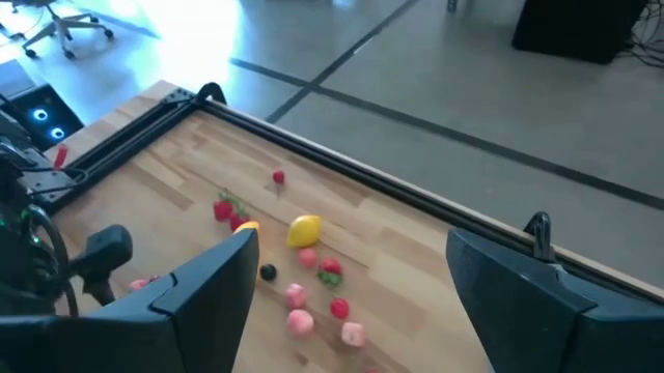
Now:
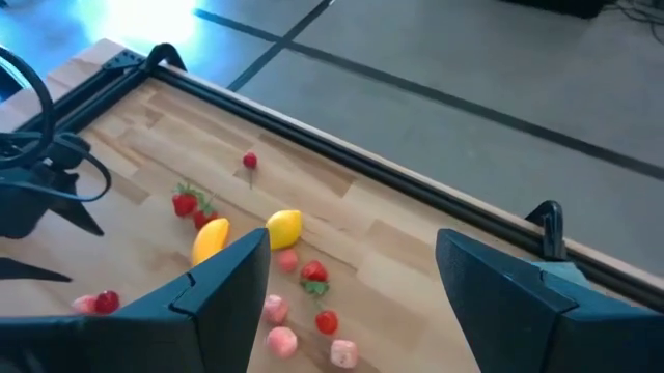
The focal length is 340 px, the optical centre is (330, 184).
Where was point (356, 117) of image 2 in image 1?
[377, 154]
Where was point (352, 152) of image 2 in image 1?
[366, 171]
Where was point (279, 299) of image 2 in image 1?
[299, 287]
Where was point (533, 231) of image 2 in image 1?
[527, 239]
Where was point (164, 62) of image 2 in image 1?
[210, 98]
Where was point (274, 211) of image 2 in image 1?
[296, 217]
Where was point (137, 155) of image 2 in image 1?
[185, 171]
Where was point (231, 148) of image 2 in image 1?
[264, 167]
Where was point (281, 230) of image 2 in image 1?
[302, 232]
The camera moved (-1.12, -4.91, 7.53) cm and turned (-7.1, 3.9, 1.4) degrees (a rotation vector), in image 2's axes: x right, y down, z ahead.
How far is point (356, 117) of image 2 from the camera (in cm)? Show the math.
Match in image 1: (377, 154)
Lens distortion: small
With the camera's turn undone = (377, 154) rotated by (7.1, -3.9, -1.4) degrees = (353, 110)
Shift in y = 110 - 117 = -7 px, too small to triangulate
Estimated depth ≈ 174.0 cm
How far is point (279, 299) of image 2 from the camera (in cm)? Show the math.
Match in image 1: (299, 287)
Lens distortion: small
With the camera's turn undone = (299, 287) rotated by (7.1, -3.9, -1.4) degrees = (279, 244)
Shift in y = 244 - 299 = -55 px
Pixels from centre = 244 - 184 = 60 px
Depth = (focal length · move down - pixels from centre · move ahead) / shift = (340 · (-4.91) - 60 · 7.53) / (-55) = (-1669.4 - 451.8) / (-55) = -2121.2 / (-55) = 38.6 cm
